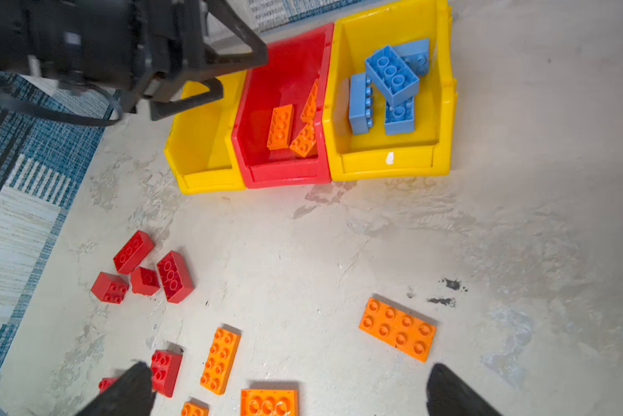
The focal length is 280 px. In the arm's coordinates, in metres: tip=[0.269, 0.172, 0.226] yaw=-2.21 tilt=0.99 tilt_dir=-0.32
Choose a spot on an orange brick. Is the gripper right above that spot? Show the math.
Orange brick: at (225, 340)
Where the gripper would land: (383, 375)
Gap right in the image ≈ -0.176 m
Gap up in the image ≈ 0.036 m
Image right, in the arm's axes = (cos(yaw), sin(yaw)) = (cos(-2.21), sin(-2.21)) = (-0.597, -0.803)
Image up, in the arm's axes = (-sin(yaw), cos(yaw)) = (0.803, -0.597)
Move = gap right · image right + gap up · image up = -0.176 · (-0.597, -0.803) + 0.036 · (0.803, -0.597) = (0.134, 0.120) m
Target = tip + move = (0.269, 0.172) + (0.134, 0.120) = (0.403, 0.292) m
Length of the move = √(0.134² + 0.120²) = 0.180 m
Lined up (within 0.02 m)? 0.180 ≥ 0.02, so no
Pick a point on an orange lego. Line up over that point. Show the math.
Orange lego: at (387, 323)
Where the gripper would land: (383, 375)
Gap right in the image ≈ 0.012 m
Gap up in the image ≈ 0.043 m
Image right, in the arm's axes = (cos(yaw), sin(yaw)) = (cos(-2.21), sin(-2.21)) = (-0.597, -0.803)
Image up, in the arm's axes = (-sin(yaw), cos(yaw)) = (0.803, -0.597)
Move = gap right · image right + gap up · image up = 0.012 · (-0.597, -0.803) + 0.043 · (0.803, -0.597) = (0.027, -0.035) m
Target = tip + move = (0.269, 0.172) + (0.027, -0.035) = (0.296, 0.137) m
Length of the move = √(0.027² + (-0.035)²) = 0.044 m
Already lined up (within 0.02 m)? 0.044 ≥ 0.02, so no
